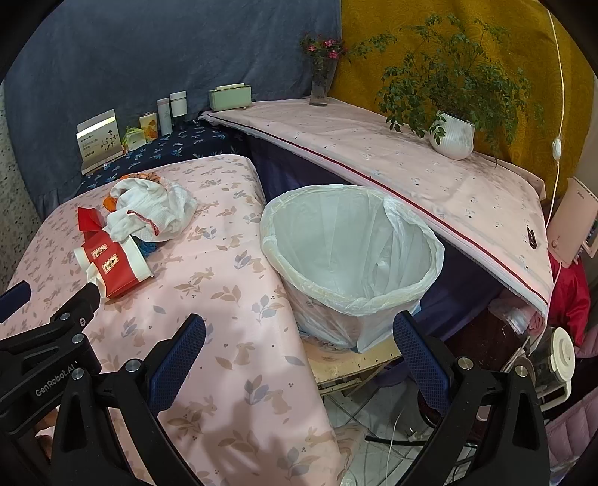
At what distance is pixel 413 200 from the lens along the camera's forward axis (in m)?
0.362

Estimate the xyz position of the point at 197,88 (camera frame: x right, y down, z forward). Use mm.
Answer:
(-511, -805, 849)

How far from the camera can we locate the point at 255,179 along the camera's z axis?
1.588 ft

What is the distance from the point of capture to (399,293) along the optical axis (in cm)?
22.8

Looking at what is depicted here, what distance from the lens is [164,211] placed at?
0.278 m

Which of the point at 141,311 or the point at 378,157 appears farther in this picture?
the point at 378,157

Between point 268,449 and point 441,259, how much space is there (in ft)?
0.934

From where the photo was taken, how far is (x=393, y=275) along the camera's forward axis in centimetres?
39.5

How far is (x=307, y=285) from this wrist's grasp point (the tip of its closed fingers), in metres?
0.107

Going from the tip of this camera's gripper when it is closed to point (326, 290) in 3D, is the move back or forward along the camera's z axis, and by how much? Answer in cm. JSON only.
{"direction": "forward", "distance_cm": 10.1}

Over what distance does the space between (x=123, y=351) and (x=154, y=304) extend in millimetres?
71

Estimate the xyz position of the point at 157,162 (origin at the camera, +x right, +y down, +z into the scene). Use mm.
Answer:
(-507, -316, 666)

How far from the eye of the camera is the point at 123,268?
224 mm

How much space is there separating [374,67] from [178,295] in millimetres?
1213

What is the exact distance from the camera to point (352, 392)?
2.448 feet

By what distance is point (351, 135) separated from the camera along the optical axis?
2.004ft

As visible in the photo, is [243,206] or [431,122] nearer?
[243,206]

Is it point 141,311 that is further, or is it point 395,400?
point 395,400

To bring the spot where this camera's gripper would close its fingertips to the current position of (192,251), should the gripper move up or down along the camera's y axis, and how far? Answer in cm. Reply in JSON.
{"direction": "up", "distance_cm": 3.7}

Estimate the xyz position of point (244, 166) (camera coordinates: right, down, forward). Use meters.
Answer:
(-0.131, -0.196, 0.500)

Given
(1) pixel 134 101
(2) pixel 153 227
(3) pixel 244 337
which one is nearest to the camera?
(3) pixel 244 337

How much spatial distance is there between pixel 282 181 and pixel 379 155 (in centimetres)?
47.4

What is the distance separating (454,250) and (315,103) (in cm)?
103.7

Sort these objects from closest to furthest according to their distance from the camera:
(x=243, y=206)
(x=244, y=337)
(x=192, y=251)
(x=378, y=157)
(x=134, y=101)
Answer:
1. (x=244, y=337)
2. (x=192, y=251)
3. (x=243, y=206)
4. (x=378, y=157)
5. (x=134, y=101)

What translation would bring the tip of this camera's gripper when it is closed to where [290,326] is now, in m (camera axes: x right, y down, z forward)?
(-0.011, 0.039, 0.097)

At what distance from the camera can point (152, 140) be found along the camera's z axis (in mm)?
826

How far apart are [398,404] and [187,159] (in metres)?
1.289
